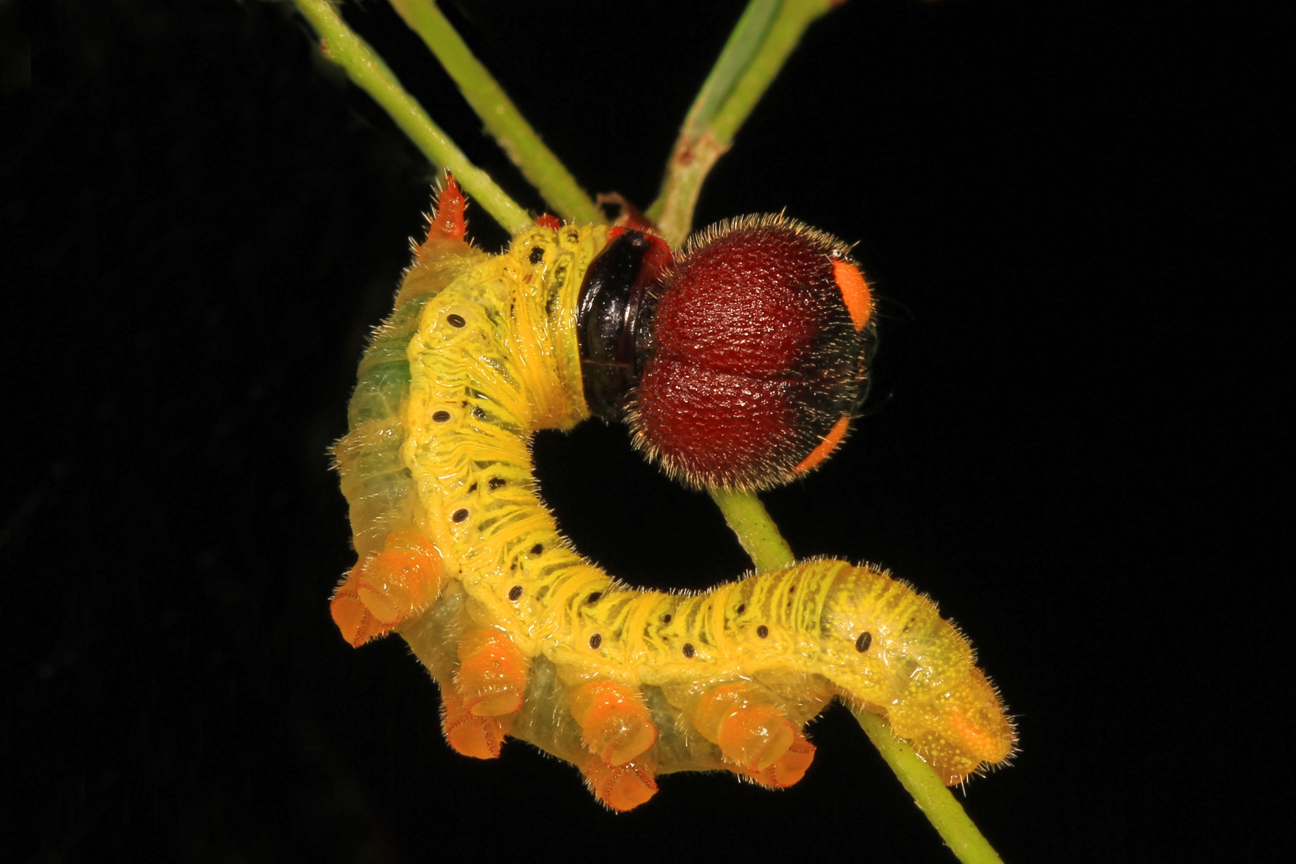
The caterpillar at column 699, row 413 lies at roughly 0.8 in from the camera.
